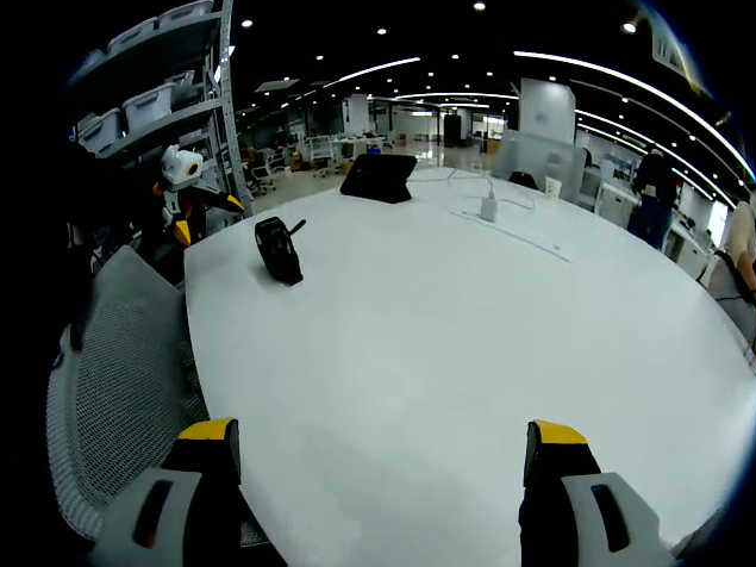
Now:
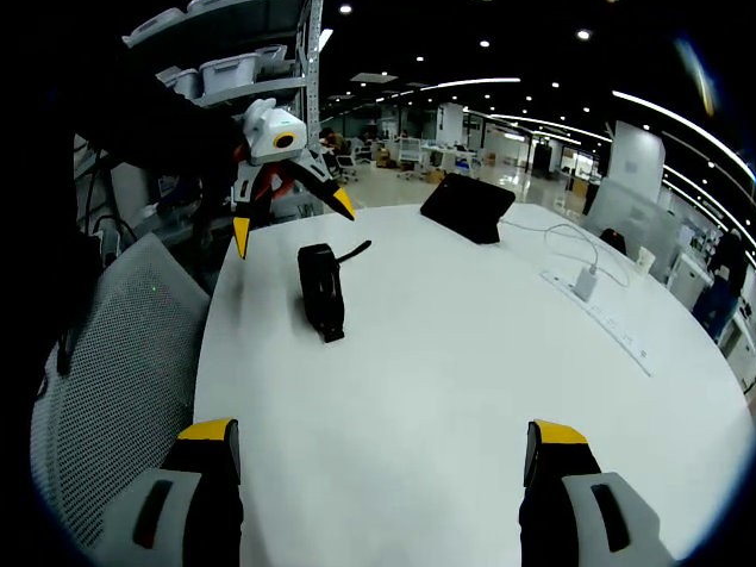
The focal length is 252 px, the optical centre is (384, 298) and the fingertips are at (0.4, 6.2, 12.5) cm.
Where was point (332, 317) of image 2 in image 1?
[291, 267]
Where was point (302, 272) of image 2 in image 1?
[263, 237]
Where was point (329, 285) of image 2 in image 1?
[285, 242]
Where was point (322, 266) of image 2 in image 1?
[278, 229]
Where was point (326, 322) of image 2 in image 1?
[287, 271]
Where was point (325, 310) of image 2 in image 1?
[284, 264]
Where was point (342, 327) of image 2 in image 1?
[300, 272]
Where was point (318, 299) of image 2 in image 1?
[278, 256]
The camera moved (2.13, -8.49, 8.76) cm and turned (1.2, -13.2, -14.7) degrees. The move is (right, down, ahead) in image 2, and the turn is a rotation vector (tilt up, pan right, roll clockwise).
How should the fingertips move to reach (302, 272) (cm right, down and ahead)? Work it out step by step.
Match in image 1: (263, 237)
Lens distortion: too large to triangulate
Depth ≈ 28.3 cm
Right of the camera ≈ -9.5 cm
Down from the camera ≈ -3.1 cm
Offset = (right, down, depth) - fingertips = (-9.5, -3.1, 28.3) - (0.4, 6.2, 12.5) = (-9.9, -9.3, 15.8) cm
Between the fingers? no
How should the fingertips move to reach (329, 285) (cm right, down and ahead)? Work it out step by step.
Match in image 1: (285, 242)
Lens distortion: too large to triangulate
Depth ≈ 28.1 cm
Right of the camera ≈ -6.3 cm
Down from the camera ≈ -1.5 cm
Offset = (right, down, depth) - fingertips = (-6.3, -1.5, 28.1) - (0.4, 6.2, 12.5) = (-6.7, -7.7, 15.6) cm
Between the fingers? no
